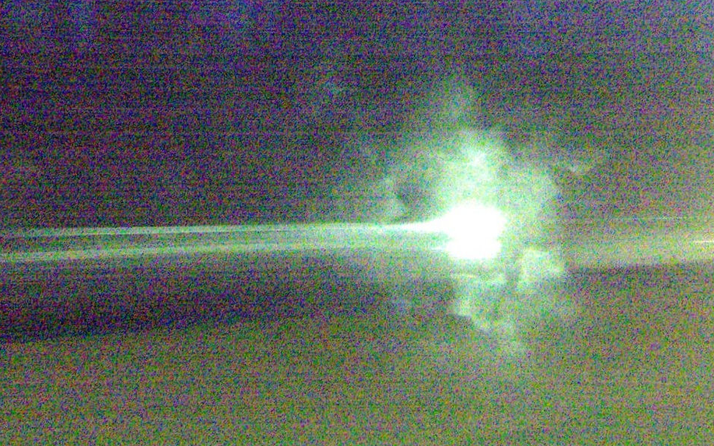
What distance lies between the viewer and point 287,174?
152 feet

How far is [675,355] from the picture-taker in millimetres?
4290

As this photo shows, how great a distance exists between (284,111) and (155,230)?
13.3 metres

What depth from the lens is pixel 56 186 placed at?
37336 mm

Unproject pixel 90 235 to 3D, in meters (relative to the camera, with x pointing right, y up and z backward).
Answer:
(-11.51, -0.47, -32.18)

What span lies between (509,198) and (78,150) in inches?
1239

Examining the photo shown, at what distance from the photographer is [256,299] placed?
3.83m

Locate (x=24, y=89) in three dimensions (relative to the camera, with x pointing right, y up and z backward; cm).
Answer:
(-1839, 714, -4081)

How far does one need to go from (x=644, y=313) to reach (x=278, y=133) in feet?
137

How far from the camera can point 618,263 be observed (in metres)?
6.33

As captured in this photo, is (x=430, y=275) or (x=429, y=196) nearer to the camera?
(x=430, y=275)

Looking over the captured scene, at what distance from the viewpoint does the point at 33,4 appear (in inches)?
1594

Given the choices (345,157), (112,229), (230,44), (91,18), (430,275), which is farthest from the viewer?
(91,18)

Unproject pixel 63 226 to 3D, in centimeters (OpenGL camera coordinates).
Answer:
(-1233, -12, -3131)

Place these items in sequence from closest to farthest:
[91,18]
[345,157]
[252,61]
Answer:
[252,61], [345,157], [91,18]

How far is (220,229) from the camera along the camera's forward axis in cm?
3545

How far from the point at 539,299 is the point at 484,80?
190 ft

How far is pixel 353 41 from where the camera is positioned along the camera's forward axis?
62873 mm

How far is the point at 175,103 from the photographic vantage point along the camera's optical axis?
4072 cm

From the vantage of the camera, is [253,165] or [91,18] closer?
[253,165]

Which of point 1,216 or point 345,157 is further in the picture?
point 345,157

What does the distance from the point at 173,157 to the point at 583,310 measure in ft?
128

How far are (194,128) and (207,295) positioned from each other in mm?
38325
